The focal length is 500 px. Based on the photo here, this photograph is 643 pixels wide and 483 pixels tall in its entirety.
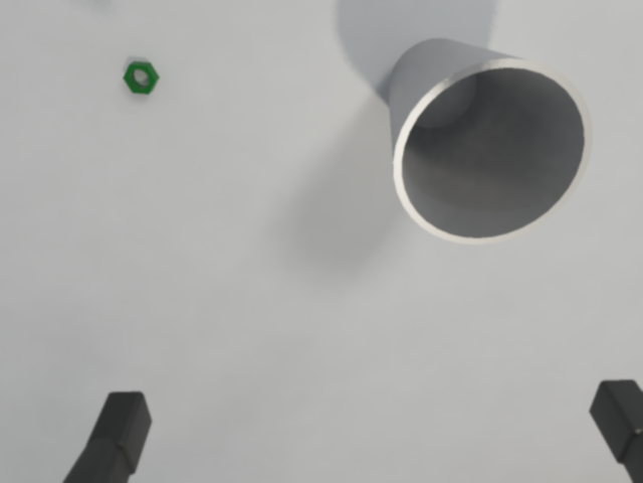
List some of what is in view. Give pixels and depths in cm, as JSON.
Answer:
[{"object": "cup", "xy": [483, 140], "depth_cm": 26.7}, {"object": "nut", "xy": [135, 84], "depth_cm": 28.7}]

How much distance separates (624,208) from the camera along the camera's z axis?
0.335 meters

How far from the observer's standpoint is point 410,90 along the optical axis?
8.23 inches

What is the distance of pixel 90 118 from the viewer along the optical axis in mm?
302

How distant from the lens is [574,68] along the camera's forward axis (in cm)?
28.8

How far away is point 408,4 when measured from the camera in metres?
0.271

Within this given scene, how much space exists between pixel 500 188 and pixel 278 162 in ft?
0.460

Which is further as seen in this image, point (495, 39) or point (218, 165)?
point (218, 165)

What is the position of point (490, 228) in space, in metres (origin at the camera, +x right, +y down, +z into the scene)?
(0.073, -0.005, 0.217)

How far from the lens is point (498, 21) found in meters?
0.275

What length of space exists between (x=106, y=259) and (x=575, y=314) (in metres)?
0.347

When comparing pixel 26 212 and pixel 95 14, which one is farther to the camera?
pixel 26 212

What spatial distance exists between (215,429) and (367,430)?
0.135 meters

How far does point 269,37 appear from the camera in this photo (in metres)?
0.279

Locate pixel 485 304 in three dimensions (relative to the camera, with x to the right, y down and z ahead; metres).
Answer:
(0.123, 0.047, 0.376)

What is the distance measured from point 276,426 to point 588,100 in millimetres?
348

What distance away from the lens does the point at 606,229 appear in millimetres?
343

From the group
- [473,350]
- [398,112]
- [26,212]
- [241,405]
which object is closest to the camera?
[398,112]
